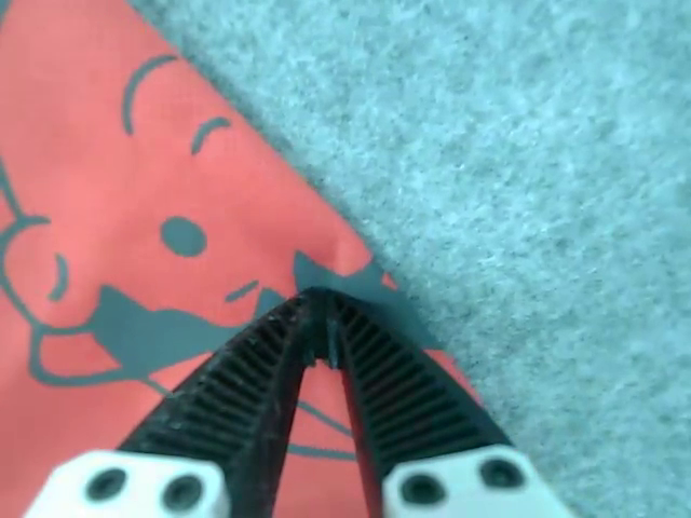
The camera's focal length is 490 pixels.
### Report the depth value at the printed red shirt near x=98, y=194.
11.8 cm

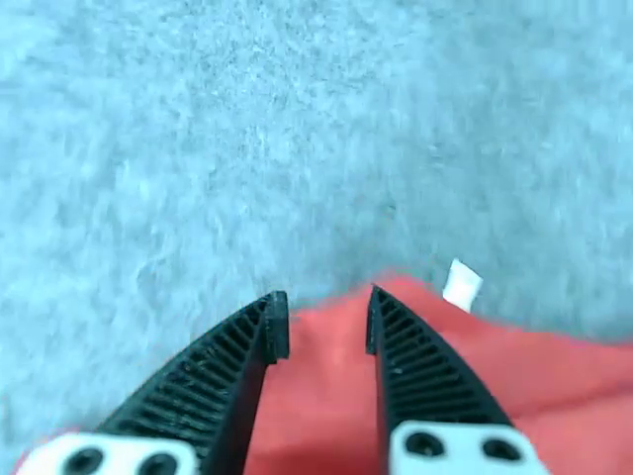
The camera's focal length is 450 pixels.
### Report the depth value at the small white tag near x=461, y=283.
17.3 cm

